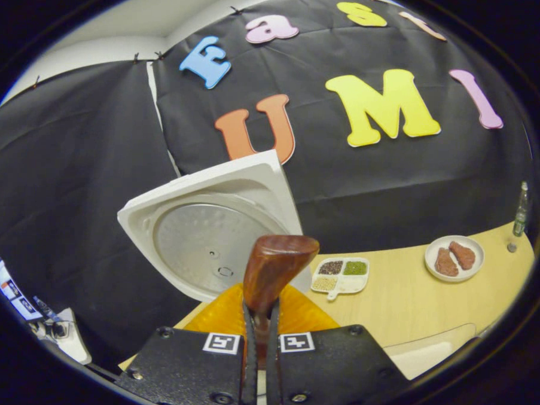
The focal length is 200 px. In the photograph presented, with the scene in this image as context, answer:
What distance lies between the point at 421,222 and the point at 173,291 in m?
1.217

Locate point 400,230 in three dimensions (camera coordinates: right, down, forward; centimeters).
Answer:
(48.3, 11.4, 58.2)

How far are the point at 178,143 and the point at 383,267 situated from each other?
1.006m

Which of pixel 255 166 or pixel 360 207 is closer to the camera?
pixel 255 166

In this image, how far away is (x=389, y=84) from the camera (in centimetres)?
44.0

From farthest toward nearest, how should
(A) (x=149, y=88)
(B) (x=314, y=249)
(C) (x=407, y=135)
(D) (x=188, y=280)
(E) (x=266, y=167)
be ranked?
1. (A) (x=149, y=88)
2. (C) (x=407, y=135)
3. (D) (x=188, y=280)
4. (E) (x=266, y=167)
5. (B) (x=314, y=249)

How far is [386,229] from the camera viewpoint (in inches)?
23.80

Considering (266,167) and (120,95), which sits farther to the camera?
(120,95)

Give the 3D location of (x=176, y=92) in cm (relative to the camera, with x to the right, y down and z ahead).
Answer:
(-45.1, -62.2, 71.3)

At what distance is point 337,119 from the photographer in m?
0.568

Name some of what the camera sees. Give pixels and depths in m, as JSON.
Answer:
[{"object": "tabletop", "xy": [400, 303], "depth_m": 0.318}, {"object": "wooden spoon", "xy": [276, 267], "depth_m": 0.085}]

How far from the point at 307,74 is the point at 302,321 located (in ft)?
2.512

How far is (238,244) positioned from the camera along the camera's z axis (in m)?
0.219

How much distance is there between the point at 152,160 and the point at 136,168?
0.096 metres

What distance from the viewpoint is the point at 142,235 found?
216 millimetres

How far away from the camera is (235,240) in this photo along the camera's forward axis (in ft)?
0.710

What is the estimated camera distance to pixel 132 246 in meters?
0.758

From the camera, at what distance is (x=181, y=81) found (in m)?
0.684
